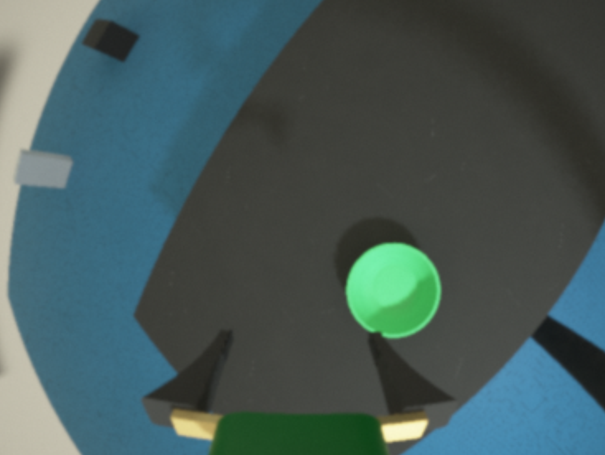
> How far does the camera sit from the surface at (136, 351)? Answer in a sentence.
The distance from the camera to the surface at (136, 351) is 158.4 cm.
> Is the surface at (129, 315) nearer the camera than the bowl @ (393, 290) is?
No.
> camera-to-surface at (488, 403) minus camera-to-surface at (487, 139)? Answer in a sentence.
The difference in camera distance, the surface at (488, 403) minus the surface at (487, 139), is 52.5 cm.
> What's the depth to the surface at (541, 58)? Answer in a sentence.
The depth of the surface at (541, 58) is 28.4 cm.
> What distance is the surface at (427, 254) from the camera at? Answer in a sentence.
The distance between the lens and the surface at (427, 254) is 34.9 cm.
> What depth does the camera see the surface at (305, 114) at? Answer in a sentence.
The surface at (305, 114) is at a depth of 42.0 cm.
